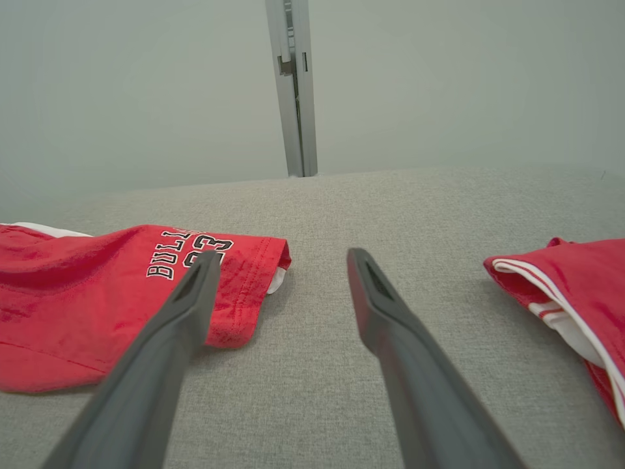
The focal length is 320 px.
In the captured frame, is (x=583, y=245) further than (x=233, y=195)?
No

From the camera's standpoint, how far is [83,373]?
19.8 cm

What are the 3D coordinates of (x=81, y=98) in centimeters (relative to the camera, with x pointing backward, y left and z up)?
(-67.7, 53.7, 31.9)

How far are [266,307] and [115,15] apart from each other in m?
0.701

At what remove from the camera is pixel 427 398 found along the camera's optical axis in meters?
0.066

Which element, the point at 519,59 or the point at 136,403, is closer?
the point at 136,403

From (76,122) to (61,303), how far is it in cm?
67.5

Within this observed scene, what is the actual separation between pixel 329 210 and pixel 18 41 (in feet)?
2.632

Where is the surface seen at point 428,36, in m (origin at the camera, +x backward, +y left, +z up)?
(-0.620, -0.215, 0.370)

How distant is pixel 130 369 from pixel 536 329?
0.259 metres

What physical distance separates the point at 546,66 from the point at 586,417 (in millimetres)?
681

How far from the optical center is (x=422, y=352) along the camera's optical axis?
0.243ft

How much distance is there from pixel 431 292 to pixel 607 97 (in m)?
0.700

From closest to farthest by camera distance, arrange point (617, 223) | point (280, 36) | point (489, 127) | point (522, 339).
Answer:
point (522, 339)
point (617, 223)
point (280, 36)
point (489, 127)

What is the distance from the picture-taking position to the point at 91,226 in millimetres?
391

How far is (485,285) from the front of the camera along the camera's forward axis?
27.0 centimetres

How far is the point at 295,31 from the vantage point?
24.32 inches

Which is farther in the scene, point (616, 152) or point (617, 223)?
point (616, 152)

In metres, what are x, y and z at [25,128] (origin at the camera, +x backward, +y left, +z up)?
(-0.713, 0.724, 0.270)

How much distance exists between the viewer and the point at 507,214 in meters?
0.352

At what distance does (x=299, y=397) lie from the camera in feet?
0.664

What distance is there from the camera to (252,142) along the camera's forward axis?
2.440 feet

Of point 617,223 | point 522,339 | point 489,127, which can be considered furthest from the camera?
point 489,127
